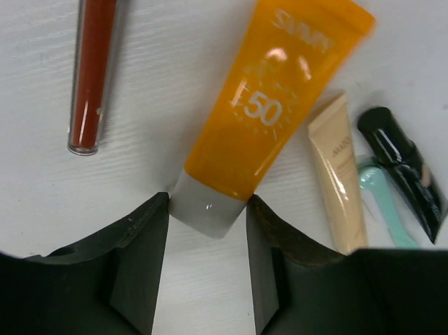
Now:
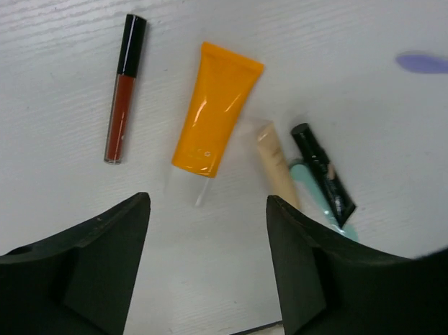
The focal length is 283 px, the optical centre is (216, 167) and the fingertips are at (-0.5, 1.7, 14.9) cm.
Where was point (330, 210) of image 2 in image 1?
[419, 224]
